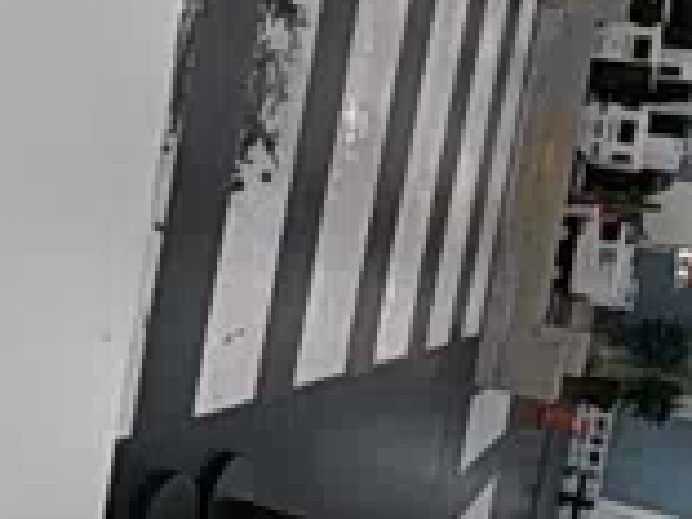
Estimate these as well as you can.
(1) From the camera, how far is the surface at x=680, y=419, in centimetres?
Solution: 1322.5 cm
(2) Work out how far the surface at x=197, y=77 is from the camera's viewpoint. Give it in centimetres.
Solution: 228.1 cm
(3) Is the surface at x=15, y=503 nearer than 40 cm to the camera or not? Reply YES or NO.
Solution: NO
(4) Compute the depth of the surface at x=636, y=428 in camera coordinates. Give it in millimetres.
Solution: 13430 mm
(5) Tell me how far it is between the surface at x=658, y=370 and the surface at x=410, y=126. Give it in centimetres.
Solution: 1011.5 cm
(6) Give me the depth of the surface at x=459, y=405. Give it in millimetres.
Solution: 6320 mm
